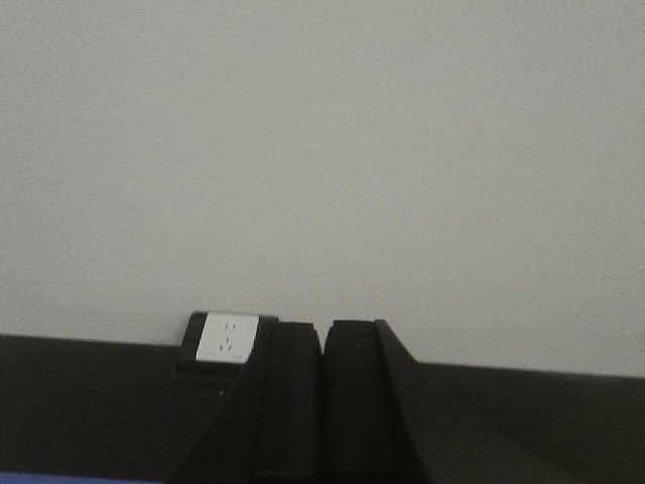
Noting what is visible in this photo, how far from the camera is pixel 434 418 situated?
80mm

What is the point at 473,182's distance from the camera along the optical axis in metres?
0.78

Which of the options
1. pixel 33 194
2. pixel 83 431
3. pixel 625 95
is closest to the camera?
pixel 83 431

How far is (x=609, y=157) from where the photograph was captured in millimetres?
766

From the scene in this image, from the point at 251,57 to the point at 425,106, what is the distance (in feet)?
0.90

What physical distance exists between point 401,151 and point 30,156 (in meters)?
0.59

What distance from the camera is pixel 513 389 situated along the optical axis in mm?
764

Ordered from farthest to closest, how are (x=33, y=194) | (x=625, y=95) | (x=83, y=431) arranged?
(x=33, y=194) → (x=625, y=95) → (x=83, y=431)

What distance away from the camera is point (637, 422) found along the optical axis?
2.289 feet

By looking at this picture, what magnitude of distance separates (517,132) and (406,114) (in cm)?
17.0

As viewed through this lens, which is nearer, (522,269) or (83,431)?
(83,431)

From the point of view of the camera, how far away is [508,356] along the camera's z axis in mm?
832

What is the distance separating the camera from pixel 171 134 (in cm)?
78.7

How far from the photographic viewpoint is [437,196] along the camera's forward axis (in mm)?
785

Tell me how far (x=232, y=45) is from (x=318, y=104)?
15.7 cm

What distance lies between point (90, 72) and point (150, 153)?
0.15 metres

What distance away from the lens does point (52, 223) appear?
828mm

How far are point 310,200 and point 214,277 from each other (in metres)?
0.21

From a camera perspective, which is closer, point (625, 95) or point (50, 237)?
point (625, 95)

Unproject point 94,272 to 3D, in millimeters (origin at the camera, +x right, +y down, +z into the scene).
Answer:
(-382, 78, 841)

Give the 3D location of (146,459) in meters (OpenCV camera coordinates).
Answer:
(-0.209, 0.278, 0.599)

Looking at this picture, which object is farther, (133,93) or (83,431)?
(133,93)

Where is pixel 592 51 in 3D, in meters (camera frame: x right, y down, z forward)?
(0.397, -0.257, 0.743)
